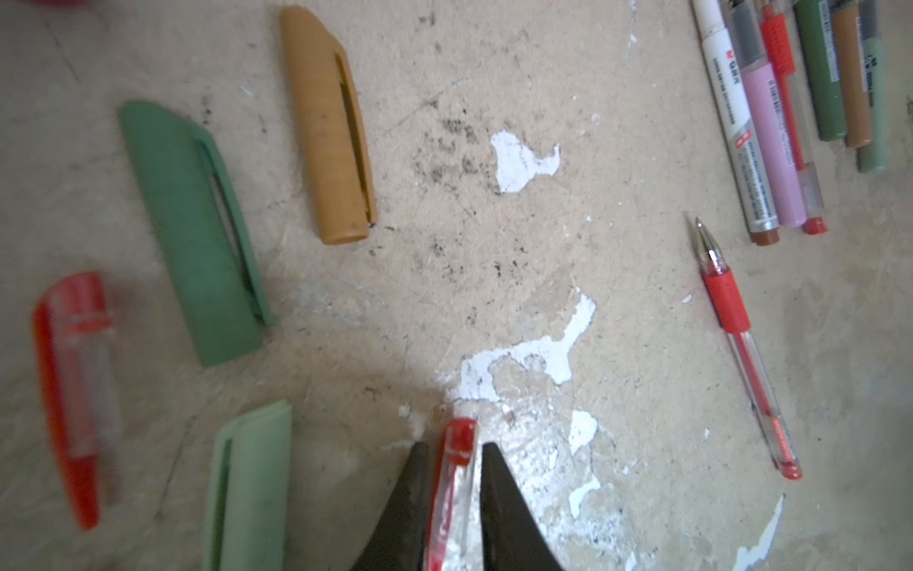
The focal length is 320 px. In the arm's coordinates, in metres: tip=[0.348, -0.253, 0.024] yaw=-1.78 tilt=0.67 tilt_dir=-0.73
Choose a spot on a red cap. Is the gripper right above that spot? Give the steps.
Red cap: at (447, 498)
Where the gripper would land: (452, 460)
Error right in the image ≈ 0.000 m
Error up in the image ≈ -0.012 m
Image right, in the arm's axes = (cos(yaw), sin(yaw)) = (cos(-1.78), sin(-1.78)) = (-0.208, -0.978)
Image up, in the arm's axes = (-sin(yaw), cos(yaw)) = (0.978, -0.208)
Move = error right × image right + error up × image up = 0.000 × (-0.208, -0.978) + (-0.012) × (0.978, -0.208) = (-0.012, 0.002) m
New position = tip + move = (0.348, -0.253) + (-0.012, 0.002) = (0.336, -0.251) m
Distance to move = √((-0.012)² + 0.002²) = 0.012 m
Lined up (within 0.02 m)? 0.012 < 0.02, so yes
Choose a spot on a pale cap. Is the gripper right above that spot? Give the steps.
Pale cap: at (247, 484)
Where the gripper would land: (452, 460)
Error right in the image ≈ -0.053 m
Error up in the image ≈ 0.004 m
Image right, in the arm's axes = (cos(yaw), sin(yaw)) = (cos(-1.78), sin(-1.78)) = (-0.208, -0.978)
Image up, in the arm's axes = (-sin(yaw), cos(yaw)) = (0.978, -0.208)
Move = error right × image right + error up × image up = -0.053 × (-0.208, -0.978) + 0.004 × (0.978, -0.208) = (0.015, 0.051) m
New position = tip + move = (0.348, -0.253) + (0.015, 0.051) = (0.363, -0.202) m
Distance to move = √(0.015² + 0.051²) = 0.053 m
Lined up (within 0.02 m)? 0.053 ≥ 0.02, so no
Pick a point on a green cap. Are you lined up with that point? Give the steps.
Green cap: at (195, 232)
Where the gripper would land: (452, 460)
Error right in the image ≈ -0.065 m
Error up in the image ≈ 0.059 m
Image right, in the arm's axes = (cos(yaw), sin(yaw)) = (cos(-1.78), sin(-1.78)) = (-0.208, -0.978)
Image up, in the arm's axes = (-sin(yaw), cos(yaw)) = (0.978, -0.208)
Move = error right × image right + error up × image up = -0.065 × (-0.208, -0.978) + 0.059 × (0.978, -0.208) = (0.071, 0.051) m
New position = tip + move = (0.348, -0.253) + (0.071, 0.051) = (0.419, -0.202) m
Distance to move = √(0.071² + 0.051²) = 0.087 m
Lined up (within 0.02 m)? 0.087 ≥ 0.02, so no
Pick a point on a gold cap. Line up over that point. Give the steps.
Gold cap: at (326, 129)
Where the gripper would land: (452, 460)
Error right in the image ≈ -0.038 m
Error up in the image ≈ 0.086 m
Image right, in the arm's axes = (cos(yaw), sin(yaw)) = (cos(-1.78), sin(-1.78)) = (-0.208, -0.978)
Image up, in the arm's axes = (-sin(yaw), cos(yaw)) = (0.978, -0.208)
Move = error right × image right + error up × image up = -0.038 × (-0.208, -0.978) + 0.086 × (0.978, -0.208) = (0.092, 0.019) m
New position = tip + move = (0.348, -0.253) + (0.092, 0.019) = (0.440, -0.234) m
Distance to move = √(0.092² + 0.019²) = 0.094 m
Lined up to begin with (within 0.02 m)? 0.094 ≥ 0.02, so no
